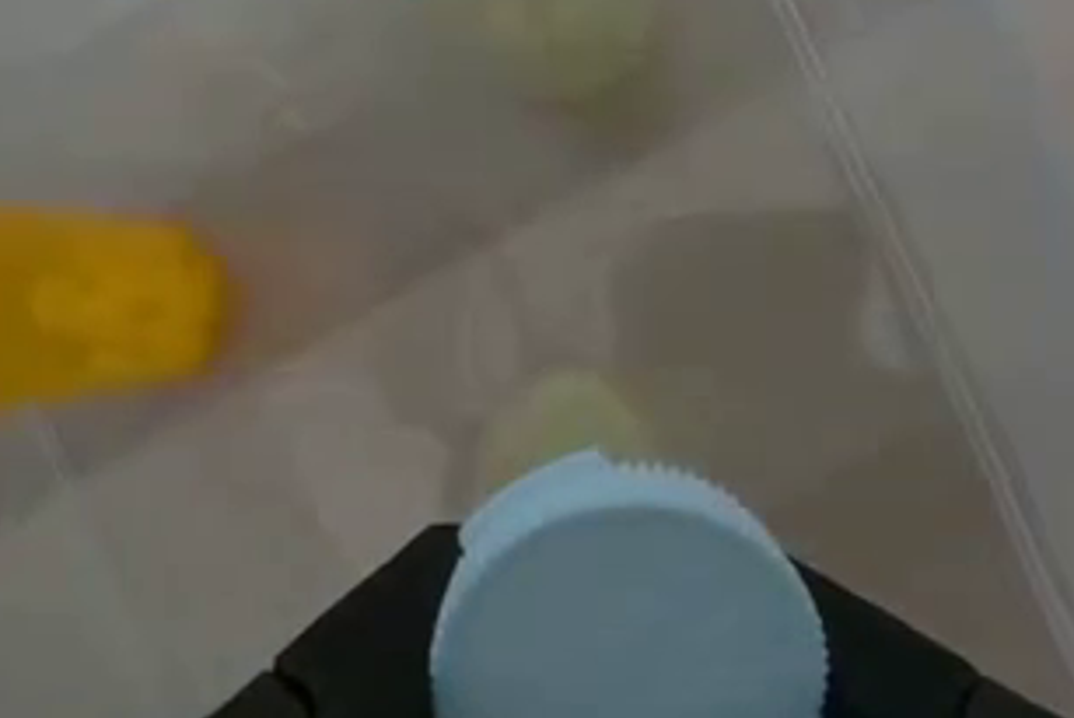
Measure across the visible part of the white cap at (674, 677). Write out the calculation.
True size ≈ 2.6 cm
Opposite edges: (435, 623), (820, 711)
Size in the image = √((820 − 435)² + (711 − 623)²) = 395 px
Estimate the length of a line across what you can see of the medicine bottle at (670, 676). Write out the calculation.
True size ≈ 2.6 cm
Opposite edges: (435, 623), (820, 711)
Size in the image = √((820 − 435)² + (711 − 623)²) = 395 px
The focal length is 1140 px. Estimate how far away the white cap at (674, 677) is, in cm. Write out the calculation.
Depth = focal length × true size ÷ size in the image = 1140 × 2.6 ÷ 395 = 7.5 cm
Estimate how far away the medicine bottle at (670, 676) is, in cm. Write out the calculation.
Depth = focal length × true size ÷ size in the image = 1140 × 2.6 ÷ 395 = 7.5 cm
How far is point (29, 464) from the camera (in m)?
0.167
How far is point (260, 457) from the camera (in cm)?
15.9
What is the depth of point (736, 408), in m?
0.143
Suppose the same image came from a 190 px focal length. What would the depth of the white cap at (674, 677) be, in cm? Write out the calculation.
Depth = focal length × true size ÷ size in the image = 190 × 2.6 ÷ 395 = 1.3 cm
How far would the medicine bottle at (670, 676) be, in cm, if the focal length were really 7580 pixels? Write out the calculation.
Depth = focal length × true size ÷ size in the image = 7580 × 2.6 ÷ 395 = 49.9 cm
